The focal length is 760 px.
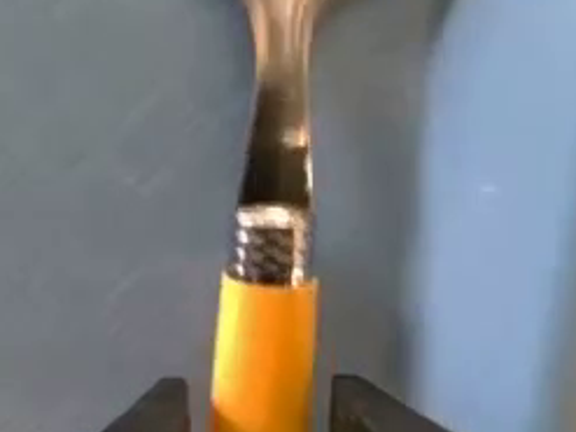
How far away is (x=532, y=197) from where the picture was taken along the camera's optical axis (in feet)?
0.327

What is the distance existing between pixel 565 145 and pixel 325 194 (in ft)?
0.103

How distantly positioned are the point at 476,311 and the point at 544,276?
1.1cm

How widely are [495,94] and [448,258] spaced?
23mm

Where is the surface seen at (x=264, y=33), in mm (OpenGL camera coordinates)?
(-3, 22, -97)

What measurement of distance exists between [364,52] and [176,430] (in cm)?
5.6

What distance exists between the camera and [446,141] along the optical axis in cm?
10.8

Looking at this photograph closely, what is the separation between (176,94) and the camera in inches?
4.03

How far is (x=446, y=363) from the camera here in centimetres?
11.2

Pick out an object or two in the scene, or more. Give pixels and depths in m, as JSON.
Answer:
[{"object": "spoon", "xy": [264, 323], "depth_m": 0.100}]

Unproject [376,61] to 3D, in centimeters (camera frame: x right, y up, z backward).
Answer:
(1.2, 2.1, -10.7)

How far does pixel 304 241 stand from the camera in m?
0.101

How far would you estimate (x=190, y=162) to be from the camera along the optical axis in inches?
4.13

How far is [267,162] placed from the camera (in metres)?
0.099

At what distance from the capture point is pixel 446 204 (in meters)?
0.109
